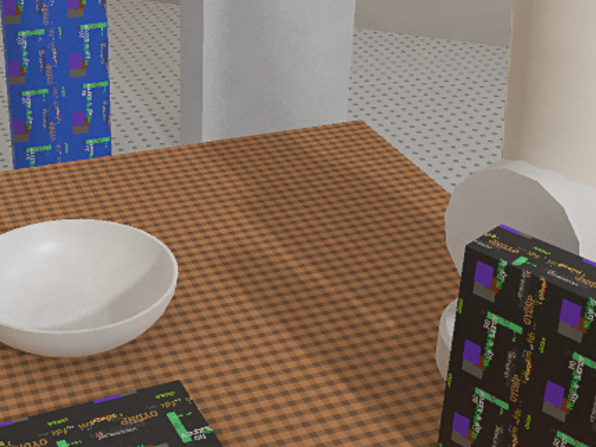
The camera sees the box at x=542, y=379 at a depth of 65.0 centimeters.
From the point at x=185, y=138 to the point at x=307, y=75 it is 34.1 centimeters.
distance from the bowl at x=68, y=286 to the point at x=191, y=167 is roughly 25.2 centimeters
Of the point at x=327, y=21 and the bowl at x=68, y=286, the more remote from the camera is the point at x=327, y=21.
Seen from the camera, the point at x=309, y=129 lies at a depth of 119.4 centimeters.
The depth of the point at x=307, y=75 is 263.6 centimeters.
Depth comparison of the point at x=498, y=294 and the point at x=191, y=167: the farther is the point at x=191, y=167.
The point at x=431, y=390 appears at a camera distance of 80.5 centimeters.
